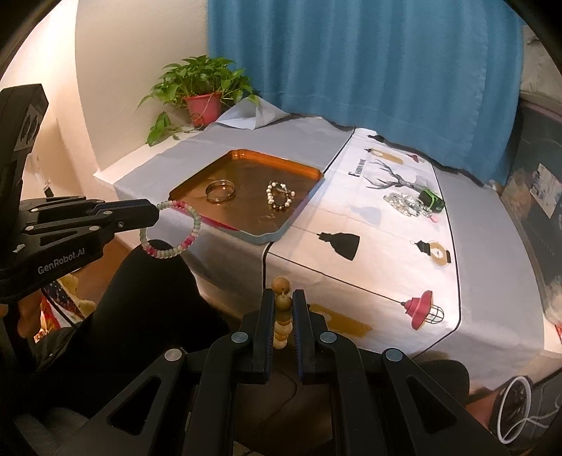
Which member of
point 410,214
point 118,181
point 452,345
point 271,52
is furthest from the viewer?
point 271,52

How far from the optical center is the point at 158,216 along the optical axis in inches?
6.36

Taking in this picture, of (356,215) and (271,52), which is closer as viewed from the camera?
(356,215)

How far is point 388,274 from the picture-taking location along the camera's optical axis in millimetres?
291

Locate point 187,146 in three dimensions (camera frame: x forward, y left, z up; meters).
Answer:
(0.605, 0.303, 0.291)

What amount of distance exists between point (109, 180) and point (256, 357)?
70.8 centimetres

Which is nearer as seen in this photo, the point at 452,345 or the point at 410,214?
the point at 452,345

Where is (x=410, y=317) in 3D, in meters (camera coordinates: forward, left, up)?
(0.257, -0.186, -0.117)

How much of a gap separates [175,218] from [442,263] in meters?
0.501

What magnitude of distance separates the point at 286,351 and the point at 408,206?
598mm

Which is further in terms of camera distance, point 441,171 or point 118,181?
point 441,171

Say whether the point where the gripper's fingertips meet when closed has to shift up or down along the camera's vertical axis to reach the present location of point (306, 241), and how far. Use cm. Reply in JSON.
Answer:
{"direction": "up", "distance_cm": 3.0}

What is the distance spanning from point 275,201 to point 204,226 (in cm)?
13.9

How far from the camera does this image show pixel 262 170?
48.5cm

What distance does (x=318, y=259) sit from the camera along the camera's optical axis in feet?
1.012

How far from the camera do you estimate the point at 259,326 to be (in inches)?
3.17

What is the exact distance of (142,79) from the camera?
501 mm

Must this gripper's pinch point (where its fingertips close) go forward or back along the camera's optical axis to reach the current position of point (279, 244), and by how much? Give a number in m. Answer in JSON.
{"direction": "forward", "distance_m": 0.198}

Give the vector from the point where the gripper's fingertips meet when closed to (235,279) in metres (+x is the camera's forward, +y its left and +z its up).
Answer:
(0.271, 0.089, -0.043)

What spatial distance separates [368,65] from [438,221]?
59.6 centimetres

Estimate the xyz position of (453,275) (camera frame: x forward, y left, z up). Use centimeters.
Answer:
(28.6, -30.1, -6.7)

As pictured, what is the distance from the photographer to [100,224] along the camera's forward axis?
103 mm

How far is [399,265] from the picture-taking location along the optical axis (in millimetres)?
303

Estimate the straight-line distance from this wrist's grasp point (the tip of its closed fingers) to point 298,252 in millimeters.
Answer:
190

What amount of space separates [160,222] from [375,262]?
16.43 inches

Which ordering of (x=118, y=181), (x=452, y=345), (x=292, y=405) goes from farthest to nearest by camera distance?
(x=292, y=405)
(x=118, y=181)
(x=452, y=345)

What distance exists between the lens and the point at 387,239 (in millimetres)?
341
